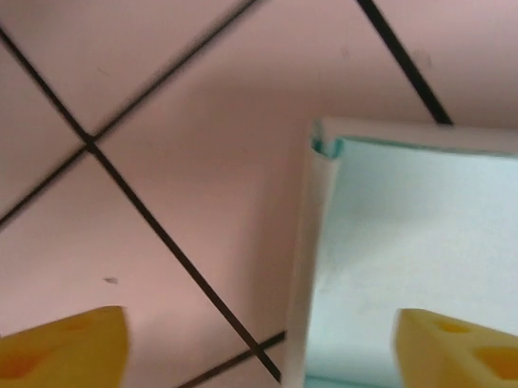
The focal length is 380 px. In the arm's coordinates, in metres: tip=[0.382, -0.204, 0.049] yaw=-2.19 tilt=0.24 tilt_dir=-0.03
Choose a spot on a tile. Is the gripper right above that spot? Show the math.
Tile: at (79, 253)
Where the gripper would land: (277, 254)
Error right in the picture ≈ -0.079 m
Error up in the picture ≈ -0.006 m
Picture right, in the arm's axes = (cos(yaw), sin(yaw)) = (cos(-2.19), sin(-2.19)) = (-0.580, -0.814)
Picture up, in the arm's axes = (-sin(yaw), cos(yaw)) = (0.814, -0.580)
Move = error right · picture right + error up · picture up = -0.079 · (-0.580, -0.814) + (-0.006) · (0.814, -0.580) = (0.041, 0.068) m
Target = tip + move = (0.382, -0.204) + (0.041, 0.068) = (0.423, -0.136) m
Length of the move = √(0.041² + 0.068²) = 0.079 m
Lined up (within 0.02 m)? 0.079 ≥ 0.02, so no
